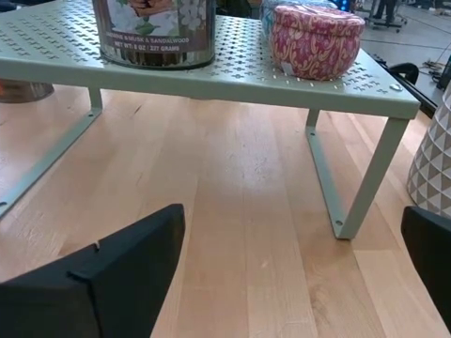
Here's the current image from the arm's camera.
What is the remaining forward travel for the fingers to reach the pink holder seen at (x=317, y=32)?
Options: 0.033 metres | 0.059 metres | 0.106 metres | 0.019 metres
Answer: 0.106 metres
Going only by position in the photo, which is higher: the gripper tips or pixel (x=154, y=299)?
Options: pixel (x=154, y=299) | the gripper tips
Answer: the gripper tips
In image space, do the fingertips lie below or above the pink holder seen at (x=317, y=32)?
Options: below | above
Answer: below
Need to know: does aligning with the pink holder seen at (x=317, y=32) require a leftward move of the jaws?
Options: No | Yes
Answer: No
